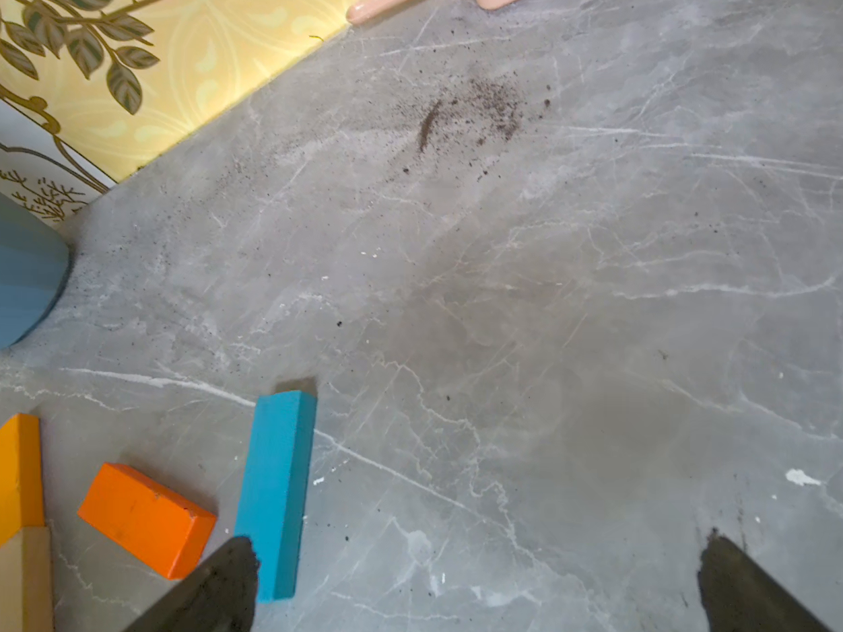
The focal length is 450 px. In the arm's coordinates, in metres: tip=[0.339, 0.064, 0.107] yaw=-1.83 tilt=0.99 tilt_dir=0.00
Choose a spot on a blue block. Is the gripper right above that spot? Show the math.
Blue block: pixel (275, 491)
Where the gripper would land: (564, 562)
Gap right in the picture ≈ -0.135 m
Gap up in the picture ≈ 0.027 m
Picture right, in the arm's axes = (cos(yaw), sin(yaw)) = (cos(-1.83), sin(-1.83)) = (-0.256, -0.967)
Picture up, in the arm's axes = (-sin(yaw), cos(yaw)) = (0.967, -0.256)
Move = gap right × picture right + gap up × picture up = -0.135 × (-0.256, -0.967) + 0.027 × (0.967, -0.256) = (0.061, 0.124) m
Target = tip + move = (0.339, 0.064) + (0.061, 0.124) = (0.400, 0.188) m
Distance to move = √(0.061² + 0.124²) = 0.138 m
Lined up (within 0.02 m)? 0.138 ≥ 0.02, so no
